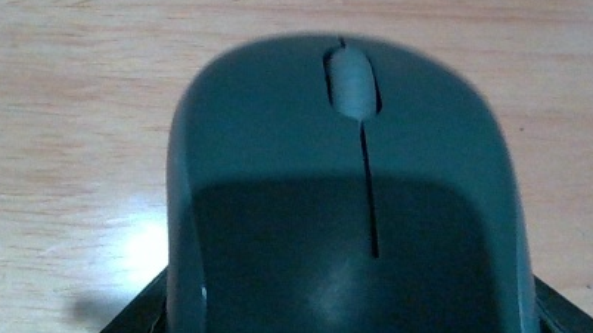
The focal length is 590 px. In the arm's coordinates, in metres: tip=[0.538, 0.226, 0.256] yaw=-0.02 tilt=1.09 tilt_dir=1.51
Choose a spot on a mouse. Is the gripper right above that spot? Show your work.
Mouse: pixel (351, 282)
Spot straight below the gripper: (335, 286)
Error right in the image ≈ -0.002 m
Error up in the image ≈ -0.008 m
Image right, in the arm's axes = (cos(yaw), sin(yaw)) = (cos(-0.02), sin(-0.02)) = (1.000, -0.020)
Image up, in the arm's axes = (-sin(yaw), cos(yaw)) = (0.020, 1.000)
Move = error right × image right + error up × image up = -0.002 × (1.000, -0.020) + (-0.008) × (0.020, 1.000) = (-0.002, -0.008) m
Goal = tip + move = (0.538, 0.226) + (-0.002, -0.008) = (0.536, 0.218) m
Length of the move = √((-0.002)² + (-0.008)²) = 0.008 m
Lined up (within 0.02 m)? 0.008 < 0.02, so yes
